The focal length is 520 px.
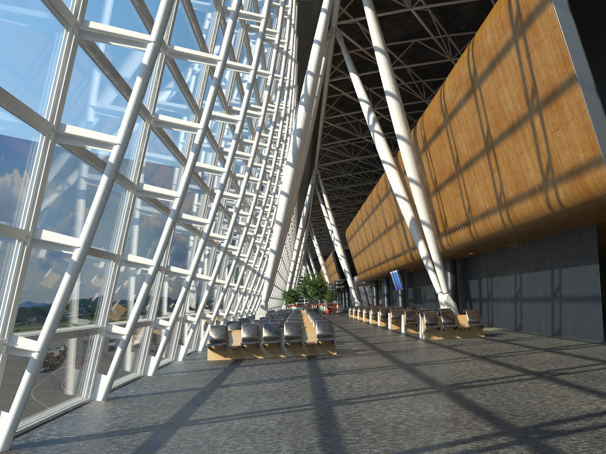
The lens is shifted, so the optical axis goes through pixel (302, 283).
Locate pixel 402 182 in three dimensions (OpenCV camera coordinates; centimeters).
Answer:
(442, -449, 2313)

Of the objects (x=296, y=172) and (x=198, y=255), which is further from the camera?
(x=296, y=172)

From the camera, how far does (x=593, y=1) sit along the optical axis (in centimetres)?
1258

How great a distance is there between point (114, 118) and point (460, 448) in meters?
5.84

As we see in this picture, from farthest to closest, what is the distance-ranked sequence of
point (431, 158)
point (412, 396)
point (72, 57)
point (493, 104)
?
1. point (431, 158)
2. point (493, 104)
3. point (412, 396)
4. point (72, 57)

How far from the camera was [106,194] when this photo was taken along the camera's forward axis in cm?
534

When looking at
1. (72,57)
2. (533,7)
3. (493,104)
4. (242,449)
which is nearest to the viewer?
(242,449)

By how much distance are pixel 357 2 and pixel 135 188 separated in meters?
24.1

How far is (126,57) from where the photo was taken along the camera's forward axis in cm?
692

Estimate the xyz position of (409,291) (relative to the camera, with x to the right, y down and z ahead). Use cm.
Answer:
(735, 52, 3588)

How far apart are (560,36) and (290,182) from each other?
11.5m

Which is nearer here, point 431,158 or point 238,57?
point 238,57

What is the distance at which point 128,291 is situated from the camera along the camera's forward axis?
8.93 metres

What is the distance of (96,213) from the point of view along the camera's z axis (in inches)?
209

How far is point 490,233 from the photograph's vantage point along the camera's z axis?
15973 mm

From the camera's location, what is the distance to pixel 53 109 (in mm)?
5389

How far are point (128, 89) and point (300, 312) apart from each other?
2784 cm

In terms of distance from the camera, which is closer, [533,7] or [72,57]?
[72,57]

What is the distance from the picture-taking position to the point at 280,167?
71.1 ft

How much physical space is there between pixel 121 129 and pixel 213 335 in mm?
8363

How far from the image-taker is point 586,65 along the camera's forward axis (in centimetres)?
975

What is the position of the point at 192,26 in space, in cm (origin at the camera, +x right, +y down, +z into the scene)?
(-200, -465, 942)

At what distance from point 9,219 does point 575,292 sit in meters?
14.0
